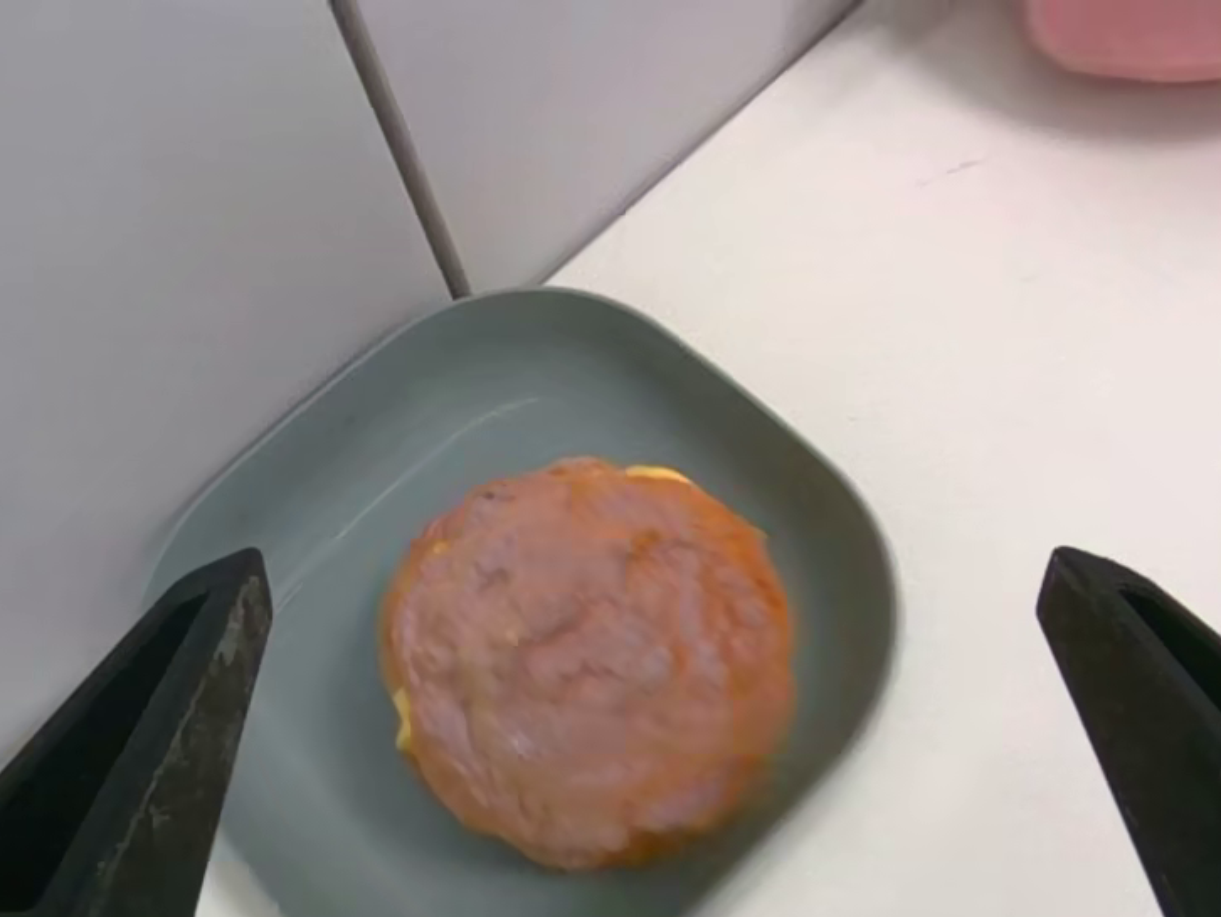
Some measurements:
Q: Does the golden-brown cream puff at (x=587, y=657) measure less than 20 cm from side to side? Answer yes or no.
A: Yes
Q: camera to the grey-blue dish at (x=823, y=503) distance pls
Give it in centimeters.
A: The depth is 21.6 cm.
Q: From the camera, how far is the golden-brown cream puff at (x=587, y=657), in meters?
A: It's about 0.182 m away.
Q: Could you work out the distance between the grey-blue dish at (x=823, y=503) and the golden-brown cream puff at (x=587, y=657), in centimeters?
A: Looks like 6.6 cm.
